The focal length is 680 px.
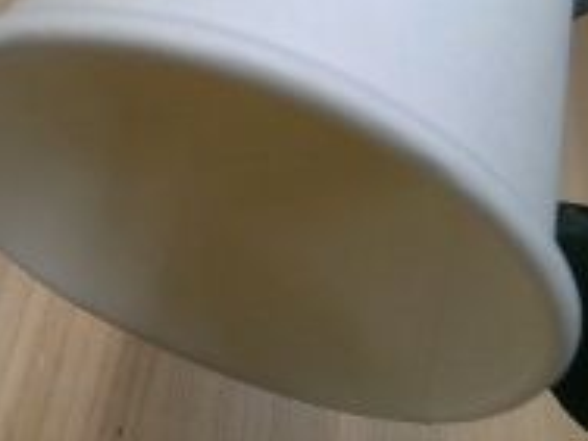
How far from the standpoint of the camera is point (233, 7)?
54 mm

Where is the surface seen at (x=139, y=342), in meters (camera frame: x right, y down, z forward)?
(-0.045, 0.035, 0.191)

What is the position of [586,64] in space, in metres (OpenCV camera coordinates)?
(0.125, -0.069, 0.329)

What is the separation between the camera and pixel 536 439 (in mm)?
236

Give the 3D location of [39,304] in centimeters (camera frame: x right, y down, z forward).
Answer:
(-7.2, 2.4, 18.3)

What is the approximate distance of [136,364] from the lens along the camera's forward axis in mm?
189

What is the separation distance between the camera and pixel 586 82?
0.323 m

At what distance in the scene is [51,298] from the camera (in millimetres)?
186

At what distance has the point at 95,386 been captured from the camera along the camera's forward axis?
0.596 feet

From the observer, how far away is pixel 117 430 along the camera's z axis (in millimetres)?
180

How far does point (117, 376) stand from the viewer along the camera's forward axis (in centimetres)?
18.5

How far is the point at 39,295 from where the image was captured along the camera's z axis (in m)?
0.184

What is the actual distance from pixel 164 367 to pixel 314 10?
0.154 meters
